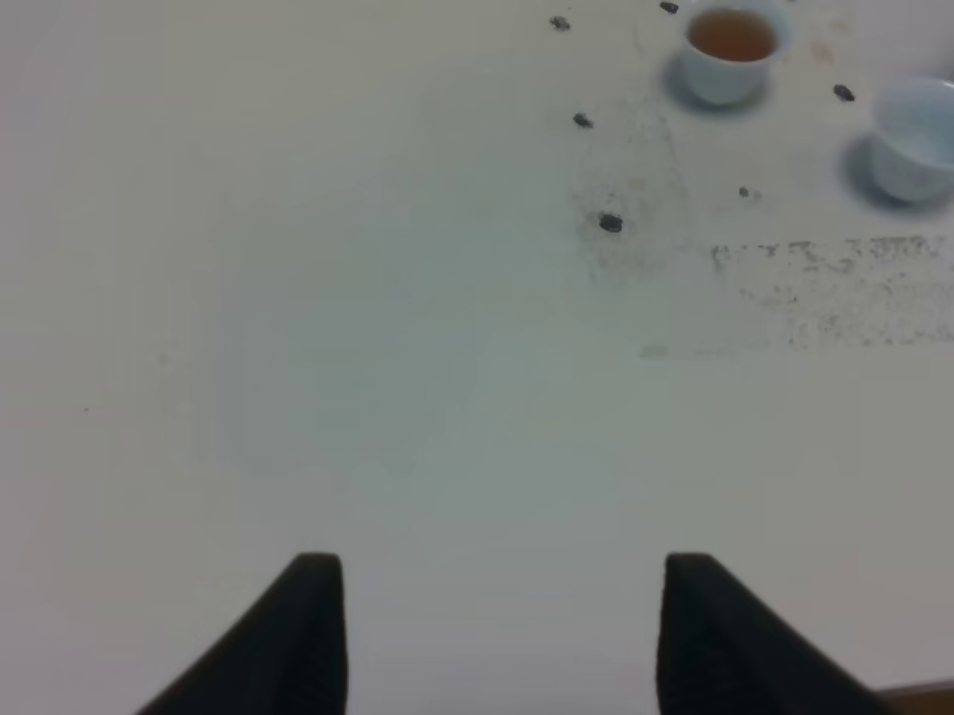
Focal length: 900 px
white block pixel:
not found
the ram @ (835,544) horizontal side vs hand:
not found
the filled teacup @ (729,51) lateral offset from the fingertips:
right 124 millimeters
